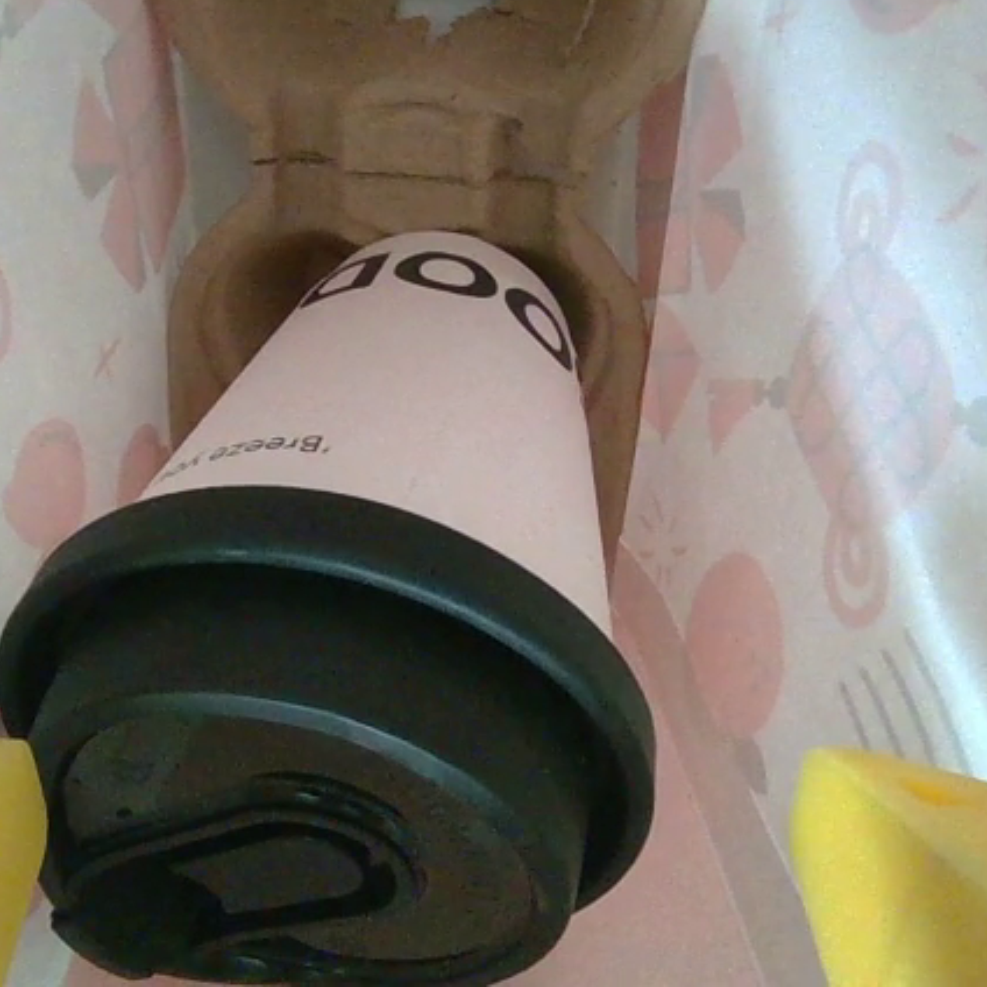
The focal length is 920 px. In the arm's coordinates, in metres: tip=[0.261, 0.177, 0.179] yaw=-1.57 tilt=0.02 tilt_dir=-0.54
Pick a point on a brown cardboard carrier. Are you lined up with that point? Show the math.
Brown cardboard carrier: pixel (389, 131)
Where the gripper would land: (417, 789)
Gap right in the image ≈ -0.006 m
Gap up in the image ≈ 0.052 m
Image right, in the arm's axes = (cos(yaw), sin(yaw)) = (cos(-1.57), sin(-1.57)) = (0.001, -1.000)
Image up, in the arm's axes = (-sin(yaw), cos(yaw)) = (1.000, 0.001)
Move = gap right · image right + gap up · image up = -0.006 · (0.001, -1.000) + 0.052 · (1.000, 0.001) = (0.052, 0.006) m
Goal = tip + move = (0.261, 0.177) + (0.052, 0.006) = (0.313, 0.183) m
Length of the move = √(0.052² + 0.006²) = 0.052 m
Lined up (within 0.02 m)? 0.052 ≥ 0.02, so no
